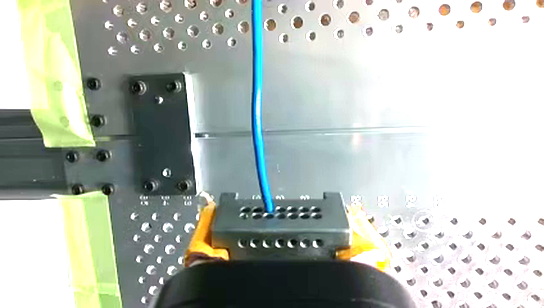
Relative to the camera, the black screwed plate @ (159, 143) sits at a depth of 31.7 cm.
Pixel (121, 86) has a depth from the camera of 31.6 cm.
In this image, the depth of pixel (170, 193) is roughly 32.2 cm.
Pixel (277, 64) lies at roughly 29.0 cm from the camera.
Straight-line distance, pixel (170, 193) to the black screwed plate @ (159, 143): 4.2 cm.
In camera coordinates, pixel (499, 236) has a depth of 28.6 cm.
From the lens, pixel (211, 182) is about 32.0 cm away.
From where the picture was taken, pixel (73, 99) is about 32.3 cm away.
